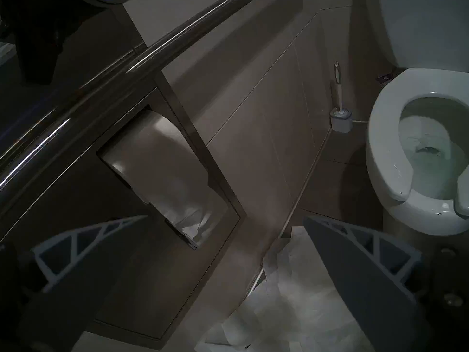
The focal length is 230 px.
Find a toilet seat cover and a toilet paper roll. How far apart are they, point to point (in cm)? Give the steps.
Toilet seat cover: pixel (414, 84), depth: about 62.8 cm
Toilet paper roll: pixel (153, 157), depth: about 38.3 cm
Gap in the image plane: about 72.6 cm
Depth gap = 62.8 - 38.3 = 24.5 cm
Distance = sqrt(gap in the image plane^2 + depth gap^2) = sqrt(72.6^2 + 24.5^2) = 76.6 cm
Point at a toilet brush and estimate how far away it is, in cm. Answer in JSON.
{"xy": [341, 119], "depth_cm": 120.7}
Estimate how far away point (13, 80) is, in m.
0.254
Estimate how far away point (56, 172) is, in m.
0.314
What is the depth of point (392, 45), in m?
0.669
